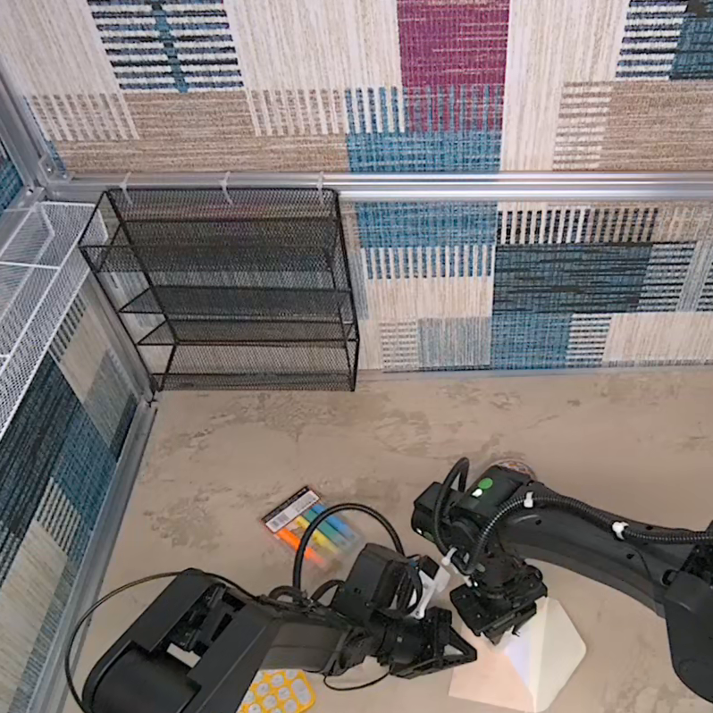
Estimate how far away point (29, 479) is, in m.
0.93
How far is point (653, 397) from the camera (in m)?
1.19
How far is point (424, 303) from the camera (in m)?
1.15
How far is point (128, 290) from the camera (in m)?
1.10
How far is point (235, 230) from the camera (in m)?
1.03
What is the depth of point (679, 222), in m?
1.04
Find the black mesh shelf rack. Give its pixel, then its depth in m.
(216, 289), 1.112 m
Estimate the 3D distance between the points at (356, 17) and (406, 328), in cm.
49.3
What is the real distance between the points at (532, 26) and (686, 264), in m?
0.46
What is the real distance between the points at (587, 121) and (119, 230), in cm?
66.8
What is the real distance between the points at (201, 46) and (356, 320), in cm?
43.8
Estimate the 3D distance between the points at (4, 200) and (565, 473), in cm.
87.6
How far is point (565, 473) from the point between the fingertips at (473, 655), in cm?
33.3
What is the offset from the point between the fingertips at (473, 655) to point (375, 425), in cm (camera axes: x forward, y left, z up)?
26.1, 15.6, 31.0
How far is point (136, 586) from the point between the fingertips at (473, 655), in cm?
52.0
